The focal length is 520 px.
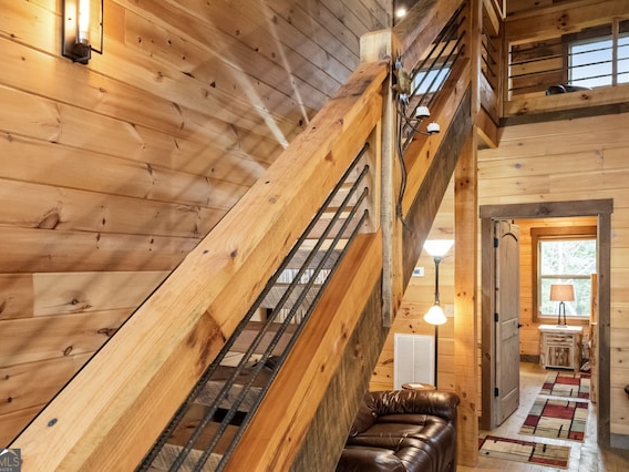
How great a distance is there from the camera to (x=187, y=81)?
8.01 ft

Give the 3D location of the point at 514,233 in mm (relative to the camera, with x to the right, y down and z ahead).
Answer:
(2192, -31, 5770)

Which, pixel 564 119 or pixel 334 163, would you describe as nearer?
pixel 334 163

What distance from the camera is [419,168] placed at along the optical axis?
7.56 ft

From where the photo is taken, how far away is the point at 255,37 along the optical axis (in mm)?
2953

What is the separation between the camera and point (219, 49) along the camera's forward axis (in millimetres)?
2657

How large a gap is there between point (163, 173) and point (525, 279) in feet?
25.9

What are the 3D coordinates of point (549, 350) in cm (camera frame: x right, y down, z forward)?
(362, 176, 810)

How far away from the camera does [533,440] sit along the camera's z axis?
186 inches

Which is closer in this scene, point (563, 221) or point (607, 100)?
point (607, 100)

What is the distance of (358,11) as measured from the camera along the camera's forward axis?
14.2ft

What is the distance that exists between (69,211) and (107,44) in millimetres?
675

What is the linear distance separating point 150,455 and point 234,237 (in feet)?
1.32

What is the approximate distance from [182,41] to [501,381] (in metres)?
4.37

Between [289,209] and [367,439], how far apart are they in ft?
8.82

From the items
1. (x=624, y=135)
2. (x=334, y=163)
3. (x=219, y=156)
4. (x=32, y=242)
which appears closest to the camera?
(x=334, y=163)

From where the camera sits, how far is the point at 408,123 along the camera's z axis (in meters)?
1.91

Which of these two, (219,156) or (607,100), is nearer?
(219,156)

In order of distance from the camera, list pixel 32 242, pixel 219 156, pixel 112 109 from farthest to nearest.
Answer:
pixel 219 156 → pixel 112 109 → pixel 32 242

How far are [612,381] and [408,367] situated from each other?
5.59 ft

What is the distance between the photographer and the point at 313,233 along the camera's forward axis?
2819 millimetres

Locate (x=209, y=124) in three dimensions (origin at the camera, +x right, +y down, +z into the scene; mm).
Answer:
(-524, -557, 2600)

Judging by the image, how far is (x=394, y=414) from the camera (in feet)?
13.0
